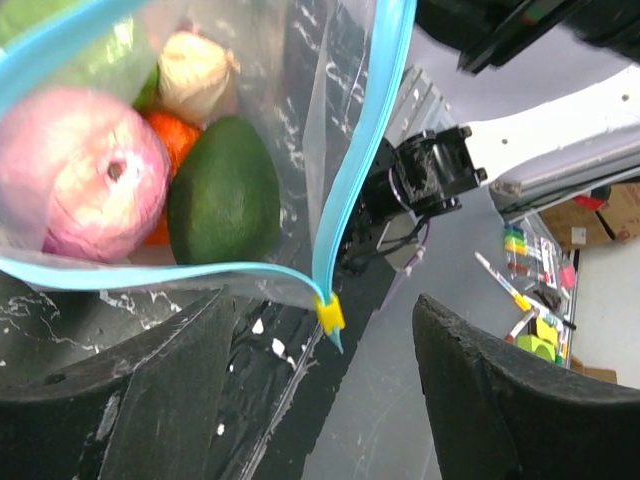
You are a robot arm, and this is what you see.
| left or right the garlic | left |
